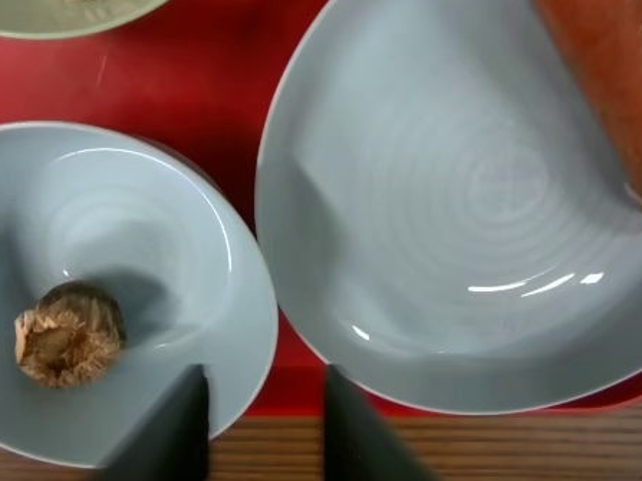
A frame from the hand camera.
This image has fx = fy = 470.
Question: With pixel x increasing to the right, is the plate at (484,210)'s x-coordinate minus the image centre's x positive or negative?
Answer: positive

Question: To centre the carrot at (634,94) by extending the frame, which side should I extend, right or left?
Answer: right

Question: Which vertical line of a 3x3 composition grid lies closer to the carrot at (634,94): right or left?
Answer: right

